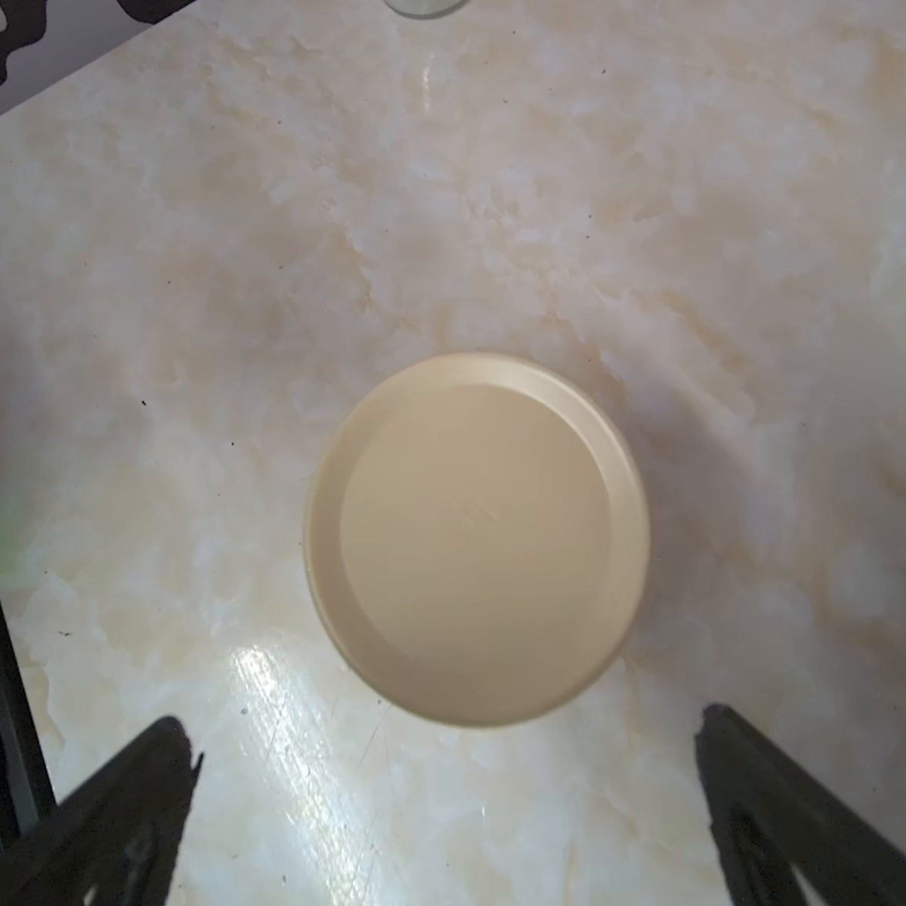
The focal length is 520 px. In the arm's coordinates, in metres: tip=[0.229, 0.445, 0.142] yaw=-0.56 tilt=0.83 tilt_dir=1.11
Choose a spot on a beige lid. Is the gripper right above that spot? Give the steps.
Beige lid: at (475, 533)
Going straight down, the gripper lands at: (454, 734)
Offset right in the picture ≈ 0.005 m
Offset up in the picture ≈ 0.039 m
Picture right, in the arm's axes = (cos(yaw), sin(yaw)) = (cos(-0.56), sin(-0.56)) = (0.847, -0.531)
Picture up, in the arm's axes = (-sin(yaw), cos(yaw)) = (0.531, 0.847)
Move = offset right · picture right + offset up · picture up = 0.005 · (0.847, -0.531) + 0.039 · (0.531, 0.847) = (0.025, 0.030) m
Target = tip + move = (0.229, 0.445) + (0.025, 0.030) = (0.254, 0.475) m
Distance to move = √(0.025² + 0.030²) = 0.039 m
Lined up (within 0.02 m)? 0.039 ≥ 0.02, so no
